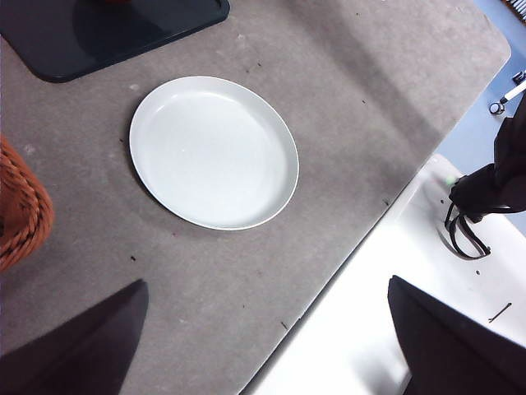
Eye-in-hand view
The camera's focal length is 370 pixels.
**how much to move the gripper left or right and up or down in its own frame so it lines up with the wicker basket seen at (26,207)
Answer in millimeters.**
left: 174 millimeters, then down: 29 millimeters

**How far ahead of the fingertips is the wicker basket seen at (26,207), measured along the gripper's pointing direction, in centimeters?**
14.3 centimeters

